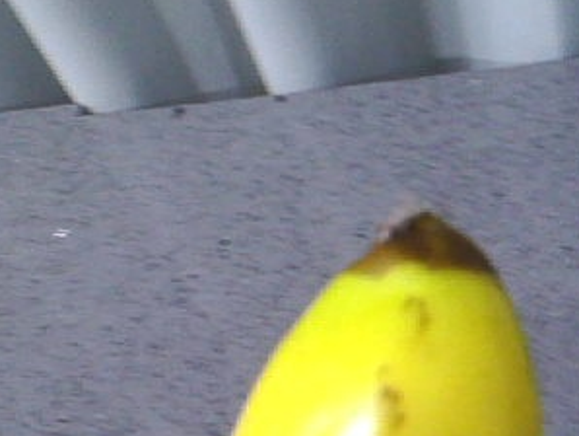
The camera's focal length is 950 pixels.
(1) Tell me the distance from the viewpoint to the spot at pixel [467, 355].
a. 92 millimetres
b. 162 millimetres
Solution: a
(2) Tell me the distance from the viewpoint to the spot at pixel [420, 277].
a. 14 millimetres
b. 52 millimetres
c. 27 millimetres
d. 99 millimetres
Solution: d
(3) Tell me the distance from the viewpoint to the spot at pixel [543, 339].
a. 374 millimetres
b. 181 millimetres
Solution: a
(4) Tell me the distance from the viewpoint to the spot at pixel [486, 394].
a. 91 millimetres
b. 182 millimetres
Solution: a
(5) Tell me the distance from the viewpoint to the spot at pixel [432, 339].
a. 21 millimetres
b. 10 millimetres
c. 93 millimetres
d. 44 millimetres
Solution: c
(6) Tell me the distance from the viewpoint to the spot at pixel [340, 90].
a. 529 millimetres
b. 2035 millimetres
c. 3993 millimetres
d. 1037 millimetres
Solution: a
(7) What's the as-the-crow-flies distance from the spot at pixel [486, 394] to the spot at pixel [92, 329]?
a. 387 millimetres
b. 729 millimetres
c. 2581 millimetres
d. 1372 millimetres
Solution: a
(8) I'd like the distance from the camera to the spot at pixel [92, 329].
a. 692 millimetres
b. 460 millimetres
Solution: b
